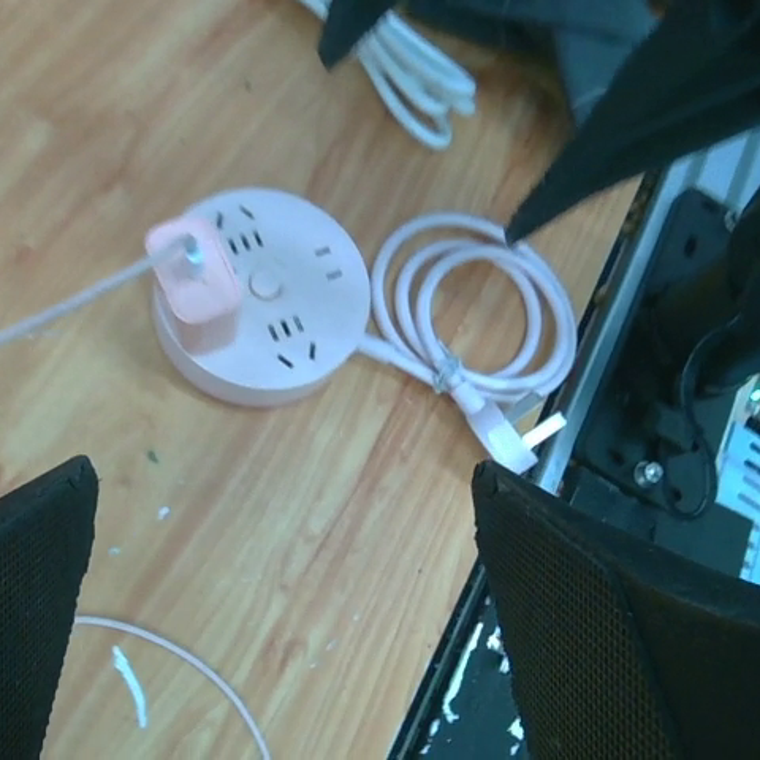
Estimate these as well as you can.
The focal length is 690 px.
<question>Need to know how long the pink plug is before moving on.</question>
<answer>roughly 0.055 m</answer>
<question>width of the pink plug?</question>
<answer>roughly 0.028 m</answer>
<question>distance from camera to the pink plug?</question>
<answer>roughly 0.254 m</answer>
